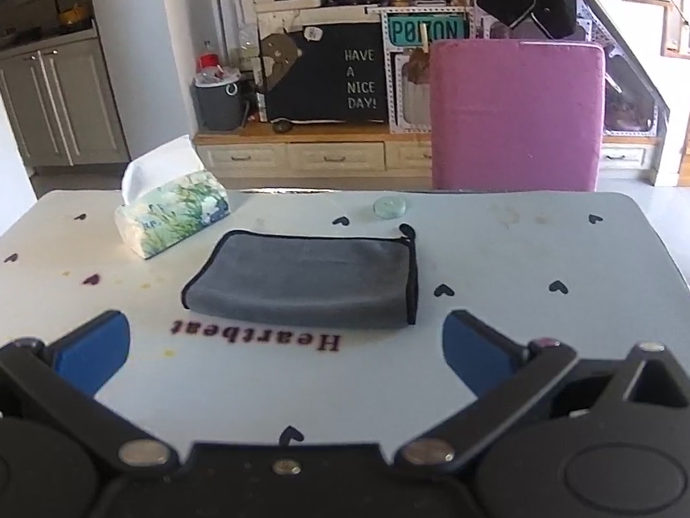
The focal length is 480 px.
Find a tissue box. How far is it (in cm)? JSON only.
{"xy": [184, 205], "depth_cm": 76.5}
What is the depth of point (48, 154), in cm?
285.5
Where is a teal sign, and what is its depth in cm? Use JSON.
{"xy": [404, 26], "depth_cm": 198.6}
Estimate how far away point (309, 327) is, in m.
0.580
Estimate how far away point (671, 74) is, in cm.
171.3
